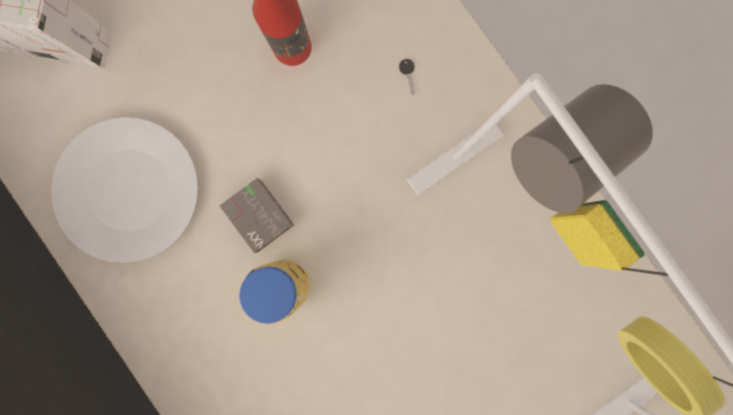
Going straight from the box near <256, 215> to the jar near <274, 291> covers 0.149 metres.
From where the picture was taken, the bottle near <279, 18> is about 0.655 metres away.
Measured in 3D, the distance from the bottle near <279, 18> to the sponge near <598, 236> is 0.449 metres.
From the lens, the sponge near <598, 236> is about 0.475 metres away.
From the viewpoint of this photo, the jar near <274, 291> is 0.665 metres away.
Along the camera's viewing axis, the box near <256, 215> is 0.772 metres out.
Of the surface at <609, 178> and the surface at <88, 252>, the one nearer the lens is the surface at <609, 178>.
